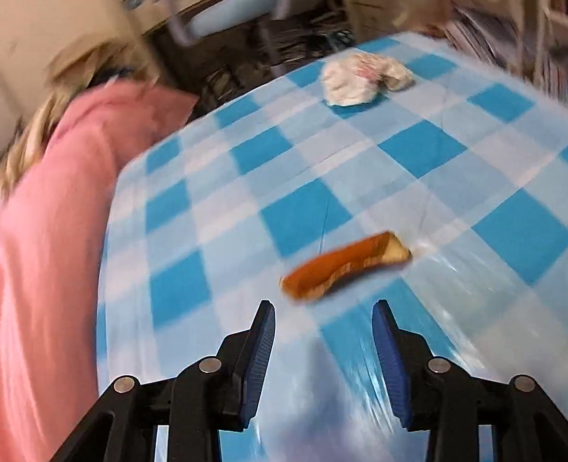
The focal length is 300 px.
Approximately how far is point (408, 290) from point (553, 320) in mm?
90

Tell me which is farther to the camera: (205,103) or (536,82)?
(205,103)

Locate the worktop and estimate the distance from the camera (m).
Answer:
[507,229], 0.147 m

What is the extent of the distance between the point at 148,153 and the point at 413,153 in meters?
0.35

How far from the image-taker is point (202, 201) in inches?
10.70

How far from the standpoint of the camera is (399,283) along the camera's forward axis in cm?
15.9

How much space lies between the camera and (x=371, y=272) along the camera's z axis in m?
0.17

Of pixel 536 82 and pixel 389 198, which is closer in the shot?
pixel 389 198

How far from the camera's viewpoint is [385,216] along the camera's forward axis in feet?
0.62

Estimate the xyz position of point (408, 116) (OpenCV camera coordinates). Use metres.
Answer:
(0.113, -0.107, 0.243)

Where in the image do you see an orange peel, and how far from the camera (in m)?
[345, 263], 0.166 m

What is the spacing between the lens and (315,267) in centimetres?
16.8

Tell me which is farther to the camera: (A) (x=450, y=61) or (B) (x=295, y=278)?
(A) (x=450, y=61)

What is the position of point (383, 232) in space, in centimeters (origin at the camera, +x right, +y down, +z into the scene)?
(5.9, 0.1, 17.0)

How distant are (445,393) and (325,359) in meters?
0.10

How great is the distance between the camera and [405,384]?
0.07m

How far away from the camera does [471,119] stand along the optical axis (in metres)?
0.21

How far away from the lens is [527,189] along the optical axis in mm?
154

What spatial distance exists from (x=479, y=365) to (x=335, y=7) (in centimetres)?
167.7

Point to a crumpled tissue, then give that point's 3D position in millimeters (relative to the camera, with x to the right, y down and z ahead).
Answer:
[364, 77], at (77, -155, 263)
